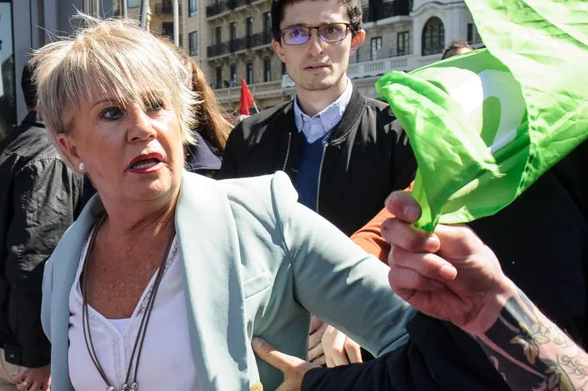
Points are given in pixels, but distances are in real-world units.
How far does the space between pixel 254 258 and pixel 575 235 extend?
84 centimetres

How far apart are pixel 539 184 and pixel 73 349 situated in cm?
121

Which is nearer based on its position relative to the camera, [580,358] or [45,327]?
[580,358]

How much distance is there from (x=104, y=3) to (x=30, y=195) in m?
1.76

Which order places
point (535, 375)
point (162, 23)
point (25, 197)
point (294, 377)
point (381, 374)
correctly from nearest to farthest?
point (535, 375) < point (381, 374) < point (294, 377) < point (25, 197) < point (162, 23)

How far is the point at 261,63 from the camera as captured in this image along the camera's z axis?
2461 inches

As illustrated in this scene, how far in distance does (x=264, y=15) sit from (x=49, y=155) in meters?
59.9

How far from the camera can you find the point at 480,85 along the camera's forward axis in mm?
1133

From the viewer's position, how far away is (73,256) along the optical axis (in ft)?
6.81

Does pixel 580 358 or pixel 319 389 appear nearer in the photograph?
pixel 580 358

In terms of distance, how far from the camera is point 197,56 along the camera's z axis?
6877 cm

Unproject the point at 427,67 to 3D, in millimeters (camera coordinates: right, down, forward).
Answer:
(176, -170, 1200)

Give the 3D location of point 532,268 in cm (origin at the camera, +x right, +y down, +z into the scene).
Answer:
(31, 10, 117)

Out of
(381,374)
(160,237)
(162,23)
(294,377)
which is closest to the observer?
(381,374)

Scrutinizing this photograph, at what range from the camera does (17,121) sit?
487 centimetres

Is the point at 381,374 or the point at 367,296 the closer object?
the point at 381,374

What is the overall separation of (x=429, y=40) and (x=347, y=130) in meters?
44.1

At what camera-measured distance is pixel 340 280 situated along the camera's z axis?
1.87 meters

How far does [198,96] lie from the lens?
10.3ft

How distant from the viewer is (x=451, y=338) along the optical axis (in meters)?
1.22

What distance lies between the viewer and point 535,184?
1180mm

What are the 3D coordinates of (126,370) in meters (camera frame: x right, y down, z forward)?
(-0.37, 0.39, 1.88)

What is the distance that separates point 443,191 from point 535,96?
6.8 inches
